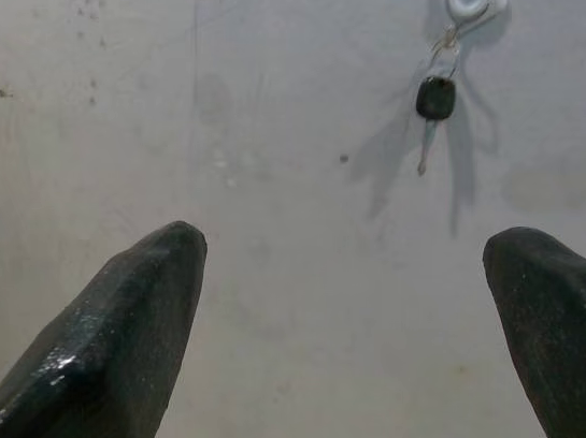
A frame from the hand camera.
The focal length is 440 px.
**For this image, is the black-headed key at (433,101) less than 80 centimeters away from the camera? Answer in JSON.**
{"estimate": true}

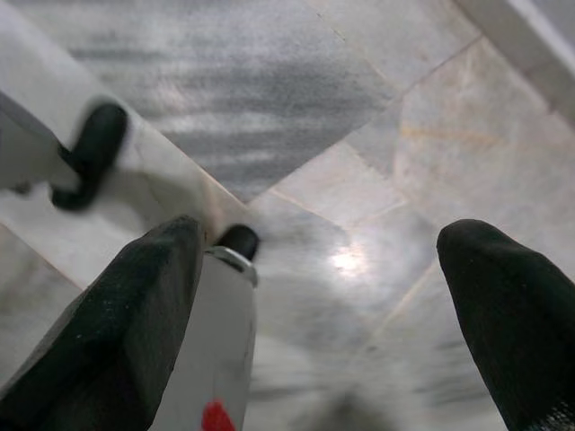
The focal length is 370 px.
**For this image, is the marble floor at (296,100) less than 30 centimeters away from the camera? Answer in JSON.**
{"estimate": false}

